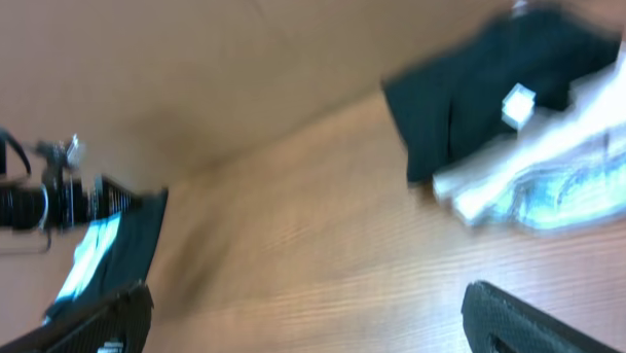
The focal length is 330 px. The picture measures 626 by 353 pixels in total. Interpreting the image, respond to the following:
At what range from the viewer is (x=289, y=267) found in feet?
1.937

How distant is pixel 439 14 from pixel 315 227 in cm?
43.9

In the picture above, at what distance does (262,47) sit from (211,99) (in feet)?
0.531

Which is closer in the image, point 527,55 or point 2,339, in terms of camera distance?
point 527,55

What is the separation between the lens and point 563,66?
38.5 centimetres

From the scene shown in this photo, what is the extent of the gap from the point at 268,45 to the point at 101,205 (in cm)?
37.8

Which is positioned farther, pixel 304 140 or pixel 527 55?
pixel 304 140

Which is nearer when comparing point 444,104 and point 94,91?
point 444,104

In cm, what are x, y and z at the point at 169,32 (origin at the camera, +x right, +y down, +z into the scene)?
(-24.3, -24.3, 55.4)

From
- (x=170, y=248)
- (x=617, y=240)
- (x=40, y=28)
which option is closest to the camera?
(x=617, y=240)

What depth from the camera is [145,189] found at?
3.004 ft

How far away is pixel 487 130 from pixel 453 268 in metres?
0.190

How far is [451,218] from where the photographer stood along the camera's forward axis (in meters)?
0.497

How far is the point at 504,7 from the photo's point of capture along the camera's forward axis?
1.950 feet

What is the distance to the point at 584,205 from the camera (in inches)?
15.84

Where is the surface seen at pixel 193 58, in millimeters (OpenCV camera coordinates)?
(-217, -215, 599)

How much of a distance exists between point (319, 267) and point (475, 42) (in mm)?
410

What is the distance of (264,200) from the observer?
70.8 centimetres

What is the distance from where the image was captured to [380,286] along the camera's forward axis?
495 millimetres

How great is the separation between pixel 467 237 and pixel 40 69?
763 millimetres

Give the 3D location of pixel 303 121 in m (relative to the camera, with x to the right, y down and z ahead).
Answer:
(-0.022, -0.125, 0.768)

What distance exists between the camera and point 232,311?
1.959ft

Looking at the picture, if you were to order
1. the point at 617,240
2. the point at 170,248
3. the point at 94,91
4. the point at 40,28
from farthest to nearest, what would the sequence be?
1. the point at 170,248
2. the point at 94,91
3. the point at 40,28
4. the point at 617,240
